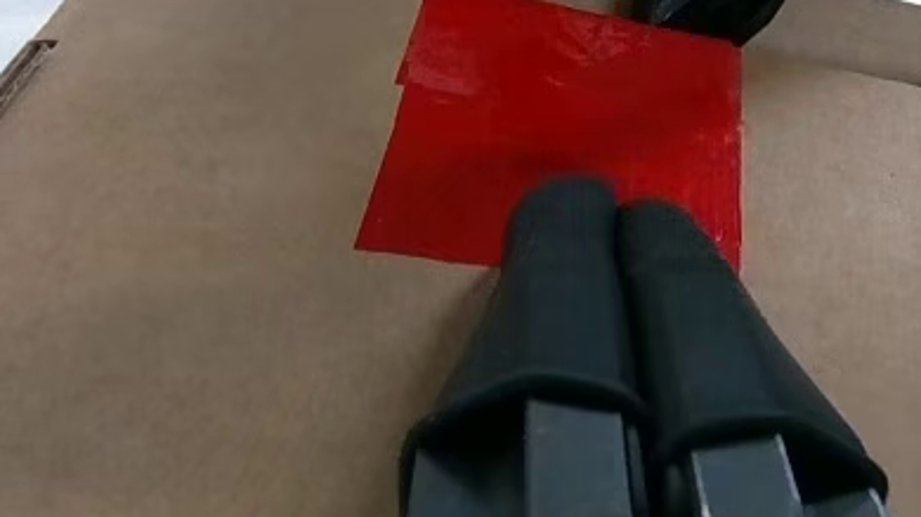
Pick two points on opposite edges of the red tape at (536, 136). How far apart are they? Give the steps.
Physical size ≈ 4.6 cm
Opposite edges: (395, 115), (741, 168)
Apparent size = √((741 - 395)² + (168 - 115)²) = 350 px
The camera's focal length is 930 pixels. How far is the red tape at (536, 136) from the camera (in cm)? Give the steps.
Depth = focal length · physical size / apparent size = 930 · 4.6 / 350 = 12.2 cm
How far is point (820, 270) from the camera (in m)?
0.113
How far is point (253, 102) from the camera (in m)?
0.119
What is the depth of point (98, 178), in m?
0.109
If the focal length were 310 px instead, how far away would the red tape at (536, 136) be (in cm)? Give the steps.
Depth = focal length · physical size / apparent size = 310 · 4.6 / 350 = 4.1 cm
